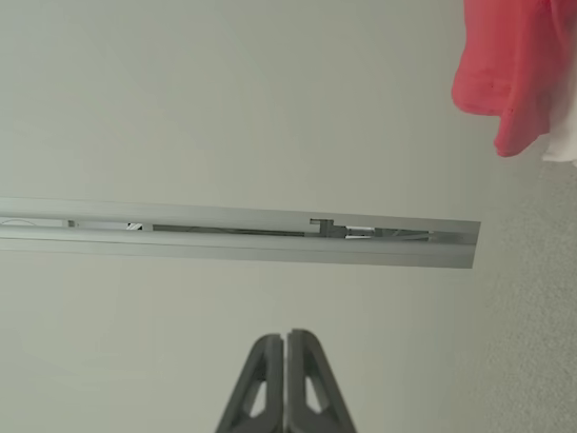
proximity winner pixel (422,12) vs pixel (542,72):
pixel (542,72)
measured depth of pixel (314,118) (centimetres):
73.5
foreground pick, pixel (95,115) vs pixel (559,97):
pixel (559,97)
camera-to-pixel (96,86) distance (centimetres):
72.6
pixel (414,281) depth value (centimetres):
77.4
